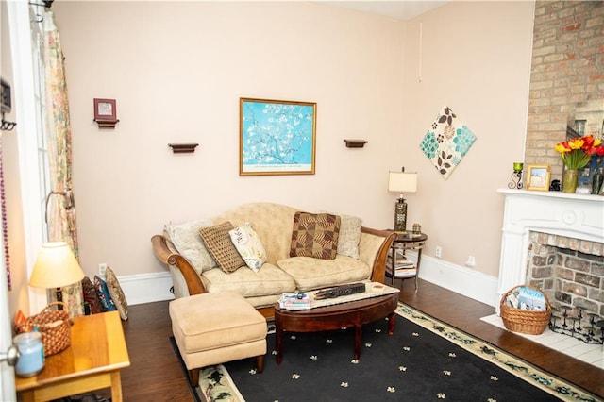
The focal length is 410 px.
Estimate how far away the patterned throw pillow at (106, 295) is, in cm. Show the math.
Endpoints: (95, 275), (110, 311)
Physical size ~ 35.1 cm
Apparent size = sqrt((110 - 95)**2 + (311 - 275)**2) = 39 px
Distance from the camera = focal length * physical size / apparent size = 410 * 35.1 / 39 = 369.0 cm
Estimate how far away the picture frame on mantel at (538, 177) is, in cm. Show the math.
Endpoints: (538, 164), (538, 190)
Physical size ~ 23.1 cm
Apparent size = 190 - 164 = 26 px
Distance from the camera = focal length * physical size / apparent size = 410 * 23.1 / 26 = 364.3 cm
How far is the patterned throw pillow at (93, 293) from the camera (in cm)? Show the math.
Endpoints: (85, 276), (98, 313)
Physical size ~ 33.0 cm
Apparent size = sqrt((98 - 85)**2 + (313 - 276)**2) = 39 px
Distance from the camera = focal length * physical size / apparent size = 410 * 33.0 / 39 = 346.9 cm
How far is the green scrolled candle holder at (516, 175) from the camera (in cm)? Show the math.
Endpoints: (516, 161), (515, 188)
Physical size ~ 25.4 cm
Apparent size = sqrt((516 - 515)**2 + (188 - 161)**2) = 27 px
Distance from the camera = focal length * physical size / apparent size = 410 * 25.4 / 27 = 385.7 cm
